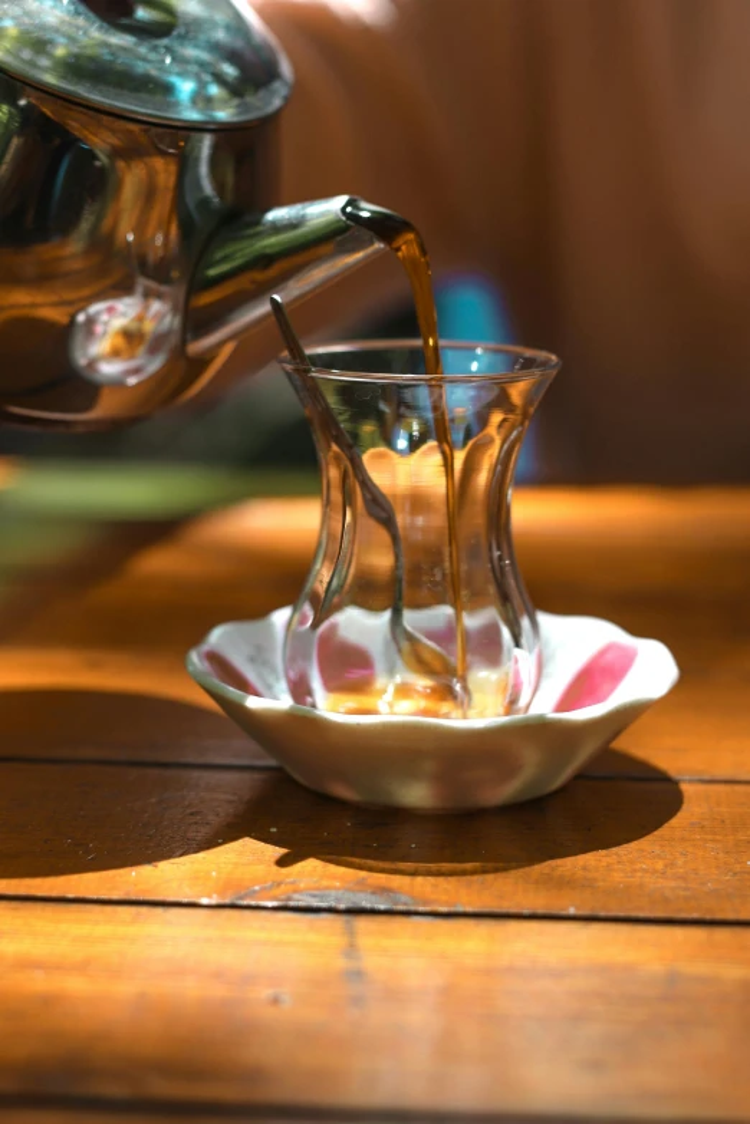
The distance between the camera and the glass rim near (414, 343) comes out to 51.4 cm.
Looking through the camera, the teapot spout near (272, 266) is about 49.8 cm away.
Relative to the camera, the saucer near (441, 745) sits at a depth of 44.6 cm.
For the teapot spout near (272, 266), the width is 2.4 cm.
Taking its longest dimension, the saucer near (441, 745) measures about 9.7 cm.
